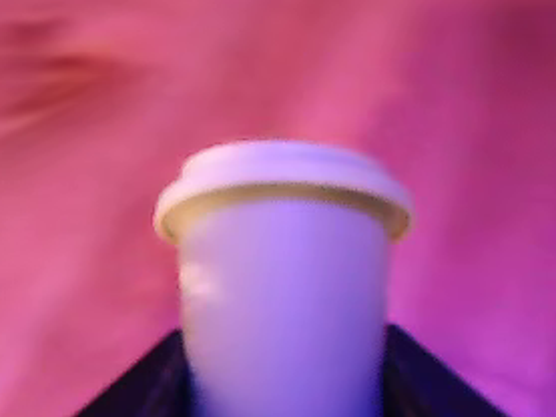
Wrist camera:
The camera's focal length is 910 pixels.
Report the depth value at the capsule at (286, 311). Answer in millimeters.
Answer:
117mm
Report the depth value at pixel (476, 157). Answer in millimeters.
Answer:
288mm
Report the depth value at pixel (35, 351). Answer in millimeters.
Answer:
259mm
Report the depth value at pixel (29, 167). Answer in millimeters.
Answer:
294mm
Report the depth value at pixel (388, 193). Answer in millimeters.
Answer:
121mm
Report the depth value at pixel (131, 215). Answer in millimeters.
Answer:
282mm
